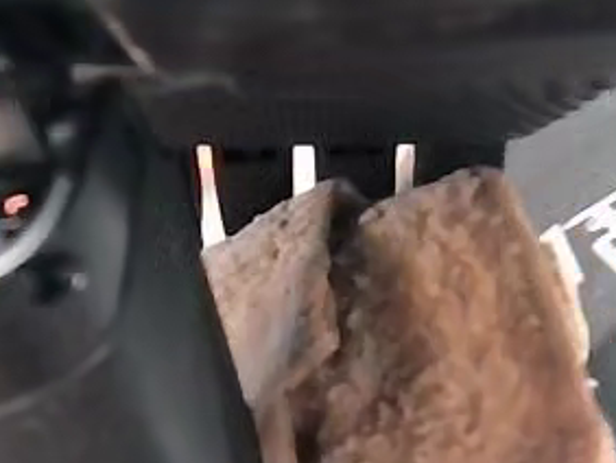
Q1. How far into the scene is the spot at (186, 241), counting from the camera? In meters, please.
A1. 0.068 meters.

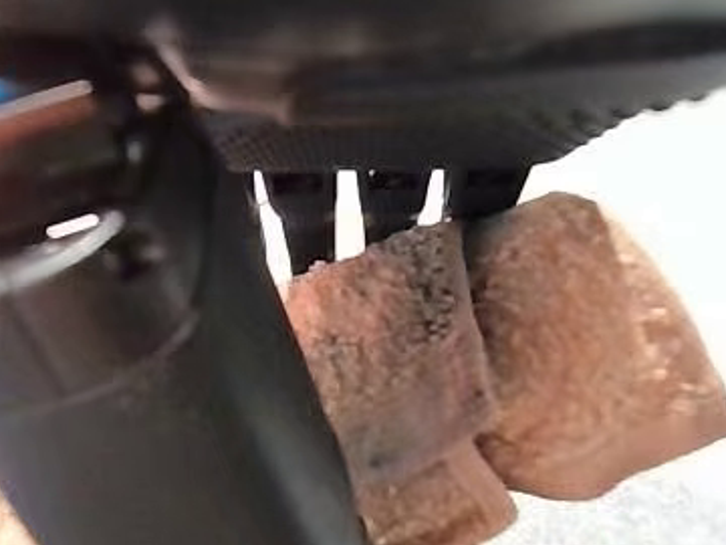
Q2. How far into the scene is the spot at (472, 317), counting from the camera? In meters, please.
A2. 0.098 meters.

